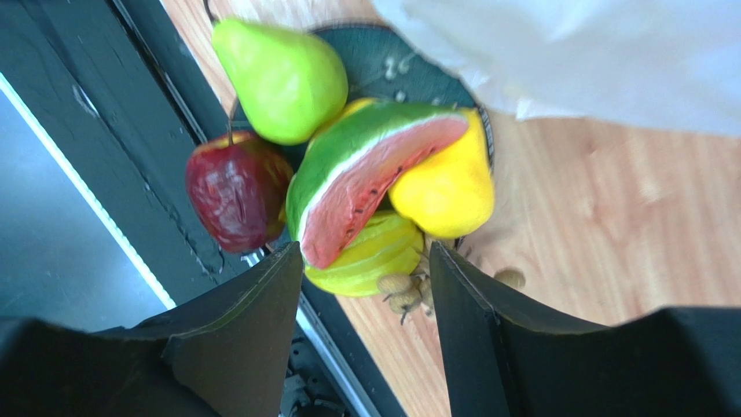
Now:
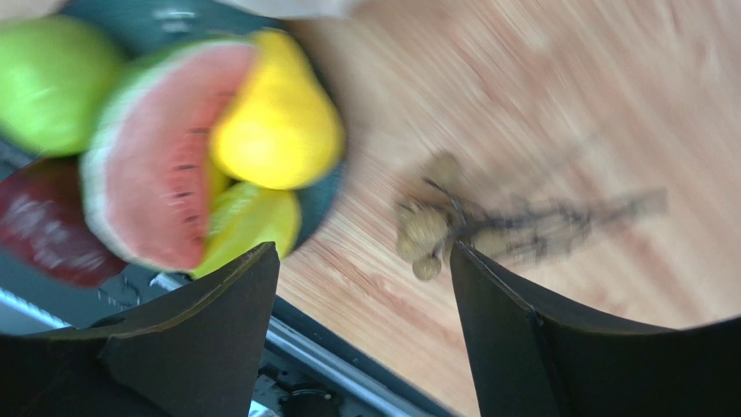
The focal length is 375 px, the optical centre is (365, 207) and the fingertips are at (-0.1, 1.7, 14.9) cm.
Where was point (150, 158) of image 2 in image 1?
[363, 178]
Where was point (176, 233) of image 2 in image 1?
[335, 238]
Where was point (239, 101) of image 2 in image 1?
[433, 158]
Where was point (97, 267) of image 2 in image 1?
[247, 239]
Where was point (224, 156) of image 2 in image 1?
[396, 191]
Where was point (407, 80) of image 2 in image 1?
[539, 182]
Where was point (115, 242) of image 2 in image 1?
[299, 231]
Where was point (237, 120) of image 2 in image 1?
[423, 170]
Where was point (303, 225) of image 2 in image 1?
[414, 271]
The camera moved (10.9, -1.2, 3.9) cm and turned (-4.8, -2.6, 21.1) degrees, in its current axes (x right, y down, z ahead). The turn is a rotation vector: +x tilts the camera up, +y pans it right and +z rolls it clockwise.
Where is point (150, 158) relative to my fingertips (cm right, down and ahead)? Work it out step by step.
Match in image 1: (363, 178)
Lens distortion: small
Without the rotation = (363, 178) rotated by (4.8, 2.6, -21.1) degrees = (364, 146)
Parallax in x = 364 − 150 = 214 px
Pixels from centre = 364 − 365 = -1 px
Depth = (focal length × move right − pixels from centre × move ahead) / parallax = (375 × 10.9 − (-1) × 3.9) / 214 = (4087.5 − (-3.9)) / 214 = 4091.4 / 214 = 19.1 cm
Right of the camera = (x − centre x) × depth / focal length = (150 − 365) × 19.1 / 375 = -11.0 cm
Down from the camera = (y − centre y) × depth / focal length = (158 − 207) × 19.1 / 375 = -2.5 cm
Offset = (right, down, depth) − fingertips = (-11.0, -2.5, 19.1) − (-0.1, 1.7, 14.9) = (-10.9, -4.2, 4.2) cm
Between the fingers? no
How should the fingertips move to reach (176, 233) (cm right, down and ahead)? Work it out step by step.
Match in image 1: (335, 238)
Lens distortion: small
Without the rotation = (335, 238) rotated by (4.8, 2.6, -21.1) degrees = (359, 213)
Parallax in x = 359 − 176 = 183 px
Pixels from centre = 359 − 365 = -6 px
Depth = (focal length × move right − pixels from centre × move ahead) / parallax = (375 × 10.9 − (-6) × 3.9) / 183 = (4087.5 − (-23.4)) / 183 = 4110.9 / 183 = 22.5 cm
Right of the camera ≈ -11.5 cm
Down from the camera ≈ 1.6 cm
Offset = (right, down, depth) − fingertips = (-11.5, 1.6, 22.5) − (-0.1, 1.7, 14.9) = (-11.4, -0.1, 7.6) cm
Between the fingers? no
